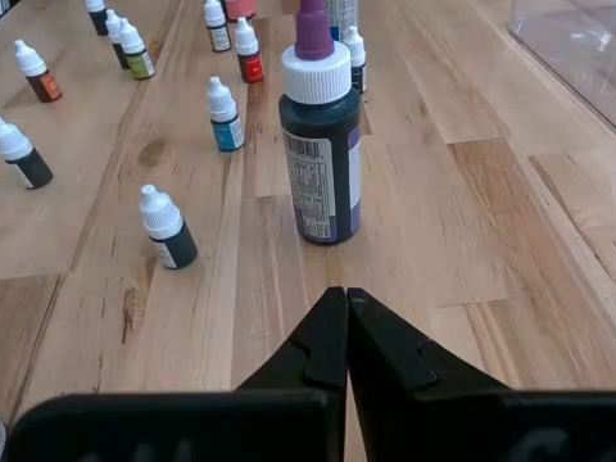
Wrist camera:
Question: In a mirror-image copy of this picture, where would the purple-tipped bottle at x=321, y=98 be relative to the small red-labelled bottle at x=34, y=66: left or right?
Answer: left

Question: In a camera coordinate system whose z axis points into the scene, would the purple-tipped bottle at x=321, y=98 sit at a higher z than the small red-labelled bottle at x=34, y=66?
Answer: no

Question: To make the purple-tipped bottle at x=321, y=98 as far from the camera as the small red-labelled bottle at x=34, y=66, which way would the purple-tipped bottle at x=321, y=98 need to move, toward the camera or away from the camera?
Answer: away from the camera

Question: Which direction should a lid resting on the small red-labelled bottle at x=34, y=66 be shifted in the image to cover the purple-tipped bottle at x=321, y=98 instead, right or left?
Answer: right

